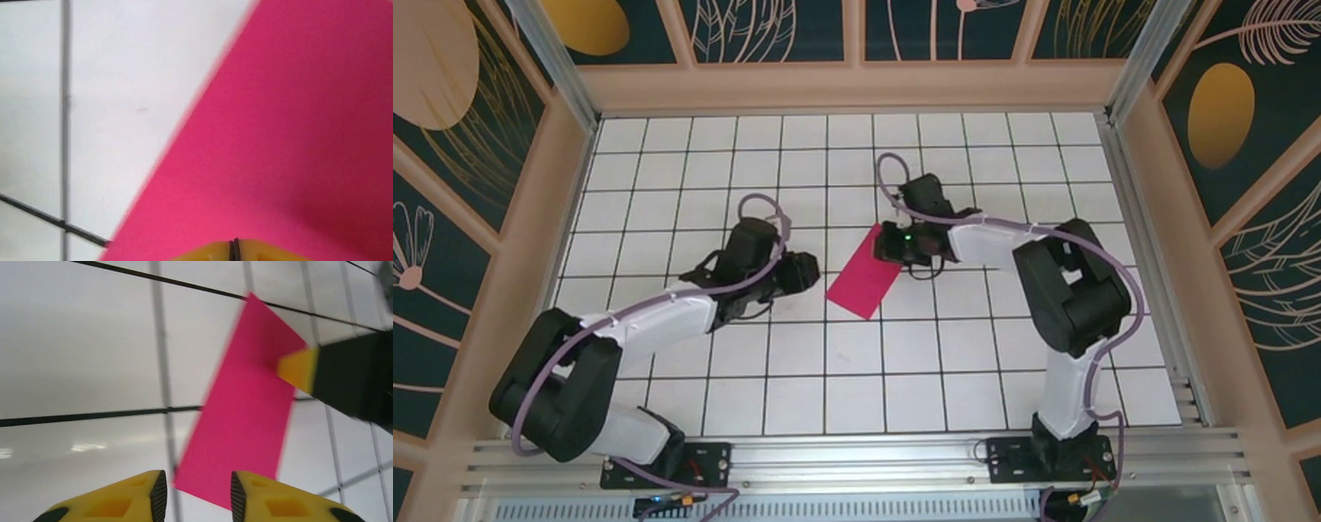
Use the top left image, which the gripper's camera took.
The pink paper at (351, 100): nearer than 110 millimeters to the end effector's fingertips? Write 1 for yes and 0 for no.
1
